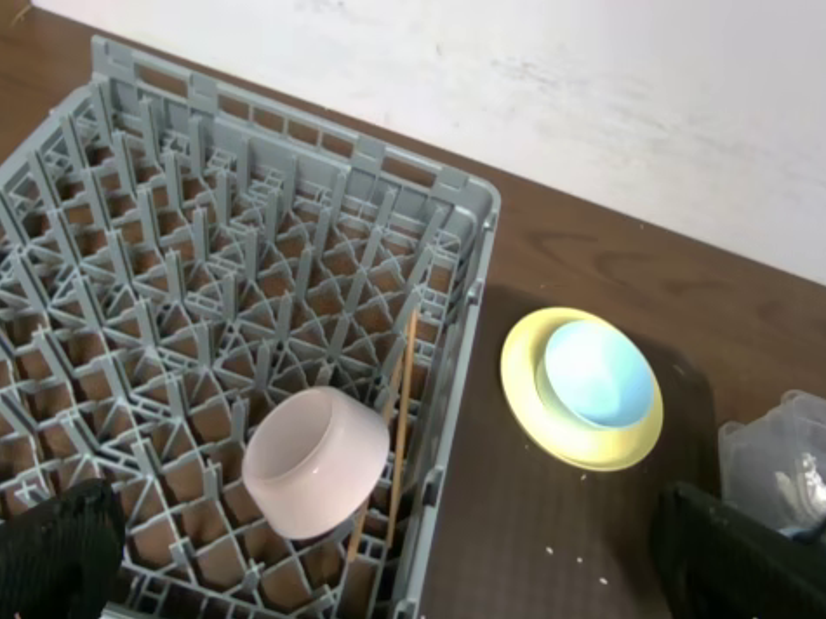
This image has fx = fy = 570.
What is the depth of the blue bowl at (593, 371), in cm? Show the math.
True size ≈ 11.9 cm
Opposite edges: (545, 350), (653, 399)
Size in pixels = √((653 − 545)² + (399 − 350)²) = 119 px
Depth = focal length × true size ÷ size in pixels = 570 × 11.9 ÷ 119 = 57.0 cm
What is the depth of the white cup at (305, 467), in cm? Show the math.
True size ≈ 10.9 cm
Opposite edges: (261, 512), (367, 406)
Size in pixels = √((367 − 261)² + (512 − 406)²) = 150 px
Depth = focal length × true size ÷ size in pixels = 570 × 10.9 ÷ 150 = 41.4 cm
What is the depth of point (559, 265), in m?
0.702
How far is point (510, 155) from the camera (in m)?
0.748
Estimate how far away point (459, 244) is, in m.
0.651
